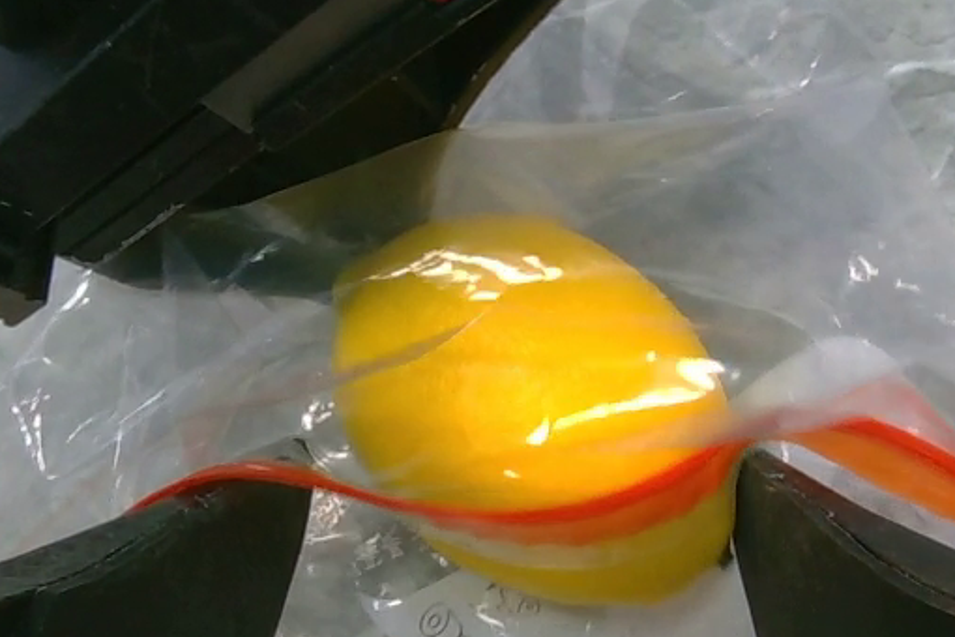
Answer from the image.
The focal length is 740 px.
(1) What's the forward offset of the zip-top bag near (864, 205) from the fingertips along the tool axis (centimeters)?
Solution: About 6.6 cm.
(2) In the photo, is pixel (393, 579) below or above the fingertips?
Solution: Below.
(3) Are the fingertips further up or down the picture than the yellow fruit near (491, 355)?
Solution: Down.
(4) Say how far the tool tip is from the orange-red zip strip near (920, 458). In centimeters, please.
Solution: About 8.3 cm.
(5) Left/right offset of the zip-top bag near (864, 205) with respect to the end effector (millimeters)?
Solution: 85 mm right.
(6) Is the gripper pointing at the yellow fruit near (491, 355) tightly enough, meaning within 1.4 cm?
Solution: Nope.
